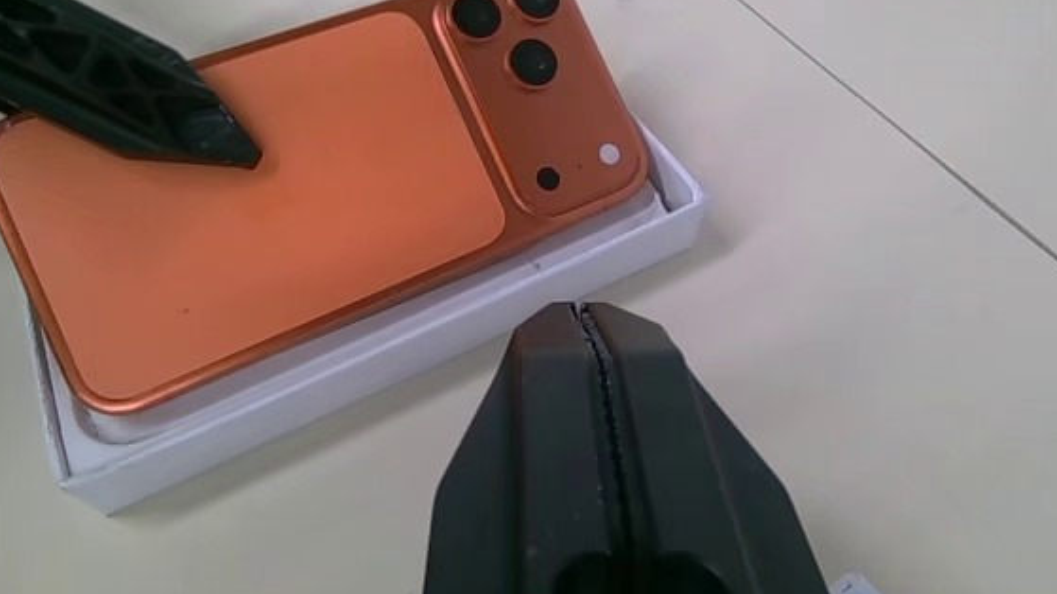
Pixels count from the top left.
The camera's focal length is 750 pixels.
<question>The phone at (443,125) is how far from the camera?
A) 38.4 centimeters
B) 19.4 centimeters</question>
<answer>B) 19.4 centimeters</answer>
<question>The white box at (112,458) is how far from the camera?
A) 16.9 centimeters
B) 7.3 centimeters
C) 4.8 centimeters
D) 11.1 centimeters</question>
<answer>A) 16.9 centimeters</answer>
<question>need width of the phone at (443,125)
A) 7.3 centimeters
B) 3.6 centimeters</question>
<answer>A) 7.3 centimeters</answer>
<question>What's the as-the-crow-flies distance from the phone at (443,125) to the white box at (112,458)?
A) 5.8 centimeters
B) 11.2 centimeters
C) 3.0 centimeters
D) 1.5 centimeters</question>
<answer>B) 11.2 centimeters</answer>
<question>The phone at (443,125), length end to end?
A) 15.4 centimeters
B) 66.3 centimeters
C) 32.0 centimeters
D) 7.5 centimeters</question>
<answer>A) 15.4 centimeters</answer>
